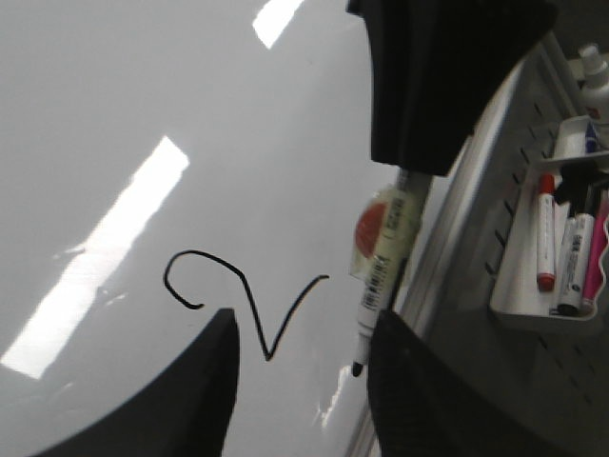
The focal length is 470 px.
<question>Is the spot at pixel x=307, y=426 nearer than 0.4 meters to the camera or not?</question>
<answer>Yes.</answer>
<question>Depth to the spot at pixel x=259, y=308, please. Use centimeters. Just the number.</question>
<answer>27.9</answer>
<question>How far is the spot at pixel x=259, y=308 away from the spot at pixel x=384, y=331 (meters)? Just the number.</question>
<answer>0.187</answer>
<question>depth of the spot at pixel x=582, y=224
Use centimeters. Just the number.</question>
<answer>42.8</answer>
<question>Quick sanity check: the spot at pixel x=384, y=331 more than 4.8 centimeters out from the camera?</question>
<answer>Yes.</answer>
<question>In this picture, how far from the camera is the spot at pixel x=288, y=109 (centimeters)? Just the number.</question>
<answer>36.6</answer>
